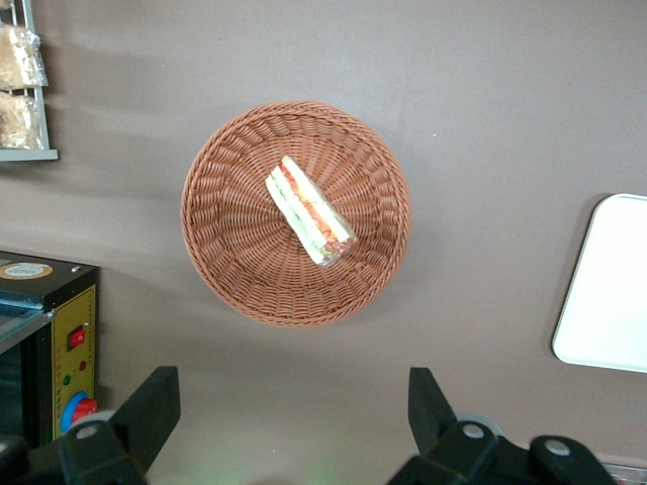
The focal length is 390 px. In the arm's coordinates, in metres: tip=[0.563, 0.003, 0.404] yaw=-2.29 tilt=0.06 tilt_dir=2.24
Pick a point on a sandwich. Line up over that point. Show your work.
Sandwich: at (310, 211)
Going straight down, the gripper lands at: (316, 238)
Offset right in the picture ≈ -0.007 m
Offset up in the picture ≈ 0.026 m
Picture right, in the arm's axes = (cos(yaw), sin(yaw)) = (cos(-2.29), sin(-2.29)) = (-0.659, -0.752)
Picture up, in the arm's axes = (-sin(yaw), cos(yaw)) = (0.752, -0.659)
Move = offset right · picture right + offset up · picture up = -0.007 · (-0.659, -0.752) + 0.026 · (0.752, -0.659) = (0.024, -0.012) m
Goal = tip + move = (0.563, 0.003) + (0.024, -0.012) = (0.587, -0.009) m
Length of the move = √(0.024² + (-0.012)²) = 0.027 m
Lined up to begin with (within 0.02 m)? 0.027 ≥ 0.02, so no
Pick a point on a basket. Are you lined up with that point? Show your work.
Basket: at (238, 253)
Going straight down, the gripper lands at: (316, 238)
Offset right in the picture ≈ -0.116 m
Offset up in the picture ≈ -0.043 m
Picture right, in the arm's axes = (cos(yaw), sin(yaw)) = (cos(-2.29), sin(-2.29)) = (-0.659, -0.752)
Picture up, in the arm's axes = (-sin(yaw), cos(yaw)) = (0.752, -0.659)
Move = offset right · picture right + offset up · picture up = -0.116 · (-0.659, -0.752) + (-0.043) · (0.752, -0.659) = (0.044, 0.116) m
Goal = tip + move = (0.563, 0.003) + (0.044, 0.116) = (0.607, 0.119) m
Length of the move = √(0.044² + 0.116²) = 0.124 m
Lined up (within 0.02 m)? 0.124 ≥ 0.02, so no
